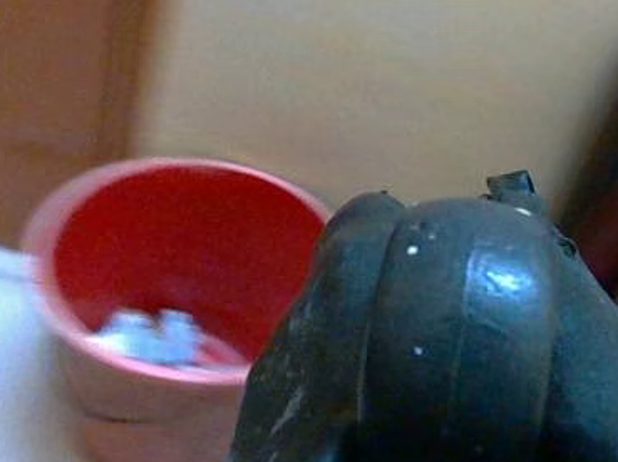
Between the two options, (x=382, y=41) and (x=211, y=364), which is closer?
(x=382, y=41)

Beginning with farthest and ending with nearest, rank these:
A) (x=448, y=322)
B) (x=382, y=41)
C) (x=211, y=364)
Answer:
(x=211, y=364) → (x=382, y=41) → (x=448, y=322)

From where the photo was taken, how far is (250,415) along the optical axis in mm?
69

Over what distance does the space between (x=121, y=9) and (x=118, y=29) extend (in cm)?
2.3

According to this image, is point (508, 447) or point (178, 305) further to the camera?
point (178, 305)

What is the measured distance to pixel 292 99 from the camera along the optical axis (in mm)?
704

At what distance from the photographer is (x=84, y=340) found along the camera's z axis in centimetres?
59.9

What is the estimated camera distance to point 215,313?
2.893ft

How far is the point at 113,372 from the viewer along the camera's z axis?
23.79 inches

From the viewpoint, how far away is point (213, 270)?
2.776ft

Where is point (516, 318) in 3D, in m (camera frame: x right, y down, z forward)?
(0.018, 0.007, 0.057)

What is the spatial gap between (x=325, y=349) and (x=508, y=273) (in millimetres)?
19

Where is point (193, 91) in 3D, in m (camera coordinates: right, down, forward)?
(-0.120, -0.148, 0.721)

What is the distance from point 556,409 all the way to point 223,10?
0.642 meters

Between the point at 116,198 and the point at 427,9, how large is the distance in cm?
37.8

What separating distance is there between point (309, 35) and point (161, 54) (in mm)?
157

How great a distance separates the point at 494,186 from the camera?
84 mm

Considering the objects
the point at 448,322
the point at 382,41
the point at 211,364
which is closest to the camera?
the point at 448,322

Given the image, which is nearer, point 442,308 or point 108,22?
point 442,308

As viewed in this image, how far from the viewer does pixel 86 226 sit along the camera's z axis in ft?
2.394

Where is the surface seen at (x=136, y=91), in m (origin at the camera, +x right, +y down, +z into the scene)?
(-0.182, -0.150, 0.734)

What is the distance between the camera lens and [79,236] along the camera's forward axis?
0.728m

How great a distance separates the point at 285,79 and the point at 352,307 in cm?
64.5
